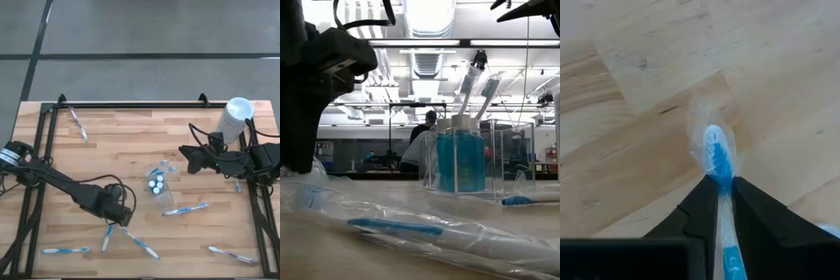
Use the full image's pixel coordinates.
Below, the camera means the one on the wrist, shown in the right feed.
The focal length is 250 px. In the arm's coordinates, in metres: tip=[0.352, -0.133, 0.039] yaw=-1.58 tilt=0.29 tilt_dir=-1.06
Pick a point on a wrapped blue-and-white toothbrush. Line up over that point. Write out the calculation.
Wrapped blue-and-white toothbrush: at (718, 165)
Where the gripper would land: (708, 168)
Error right in the image ≈ 0.005 m
Error up in the image ≈ 0.002 m
Image right, in the arm's axes = (cos(yaw), sin(yaw)) = (cos(-1.58), sin(-1.58)) = (-0.009, -1.000)
Image up, in the arm's axes = (-sin(yaw), cos(yaw)) = (1.000, -0.009)
Move = error right × image right + error up × image up = 0.005 × (-0.009, -1.000) + 0.002 × (1.000, -0.009) = (0.002, -0.005) m
Goal = tip + move = (0.352, -0.133) + (0.002, -0.005) = (0.354, -0.138) m
Length of the move = √(0.002² + (-0.005)²) = 0.005 m
Lined up before moving (within 0.02 m)? 0.005 < 0.02, so yes
